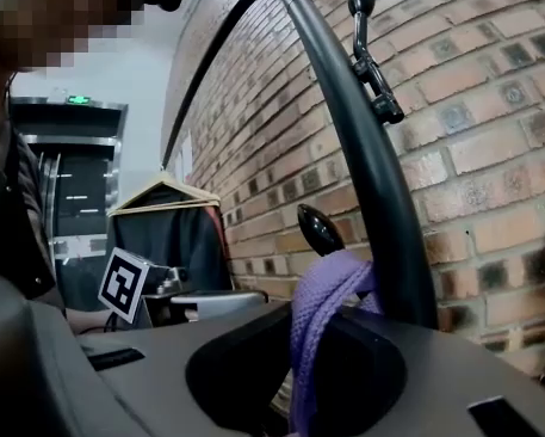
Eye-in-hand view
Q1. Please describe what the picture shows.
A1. The picture shows a gripper holding a purple strap beside a curved black bar, with a brick wall, a dark garment on a wooden hanger and a dark-framed door in the background.

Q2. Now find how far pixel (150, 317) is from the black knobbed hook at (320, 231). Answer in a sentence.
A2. The distance is about 0.209 m.

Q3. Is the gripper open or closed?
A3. Closed on a purple strap.

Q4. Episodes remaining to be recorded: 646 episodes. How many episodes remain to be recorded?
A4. There are 646 episodes remaining to be recorded.

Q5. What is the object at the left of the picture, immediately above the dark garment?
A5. It is a wooden clothes hanger.

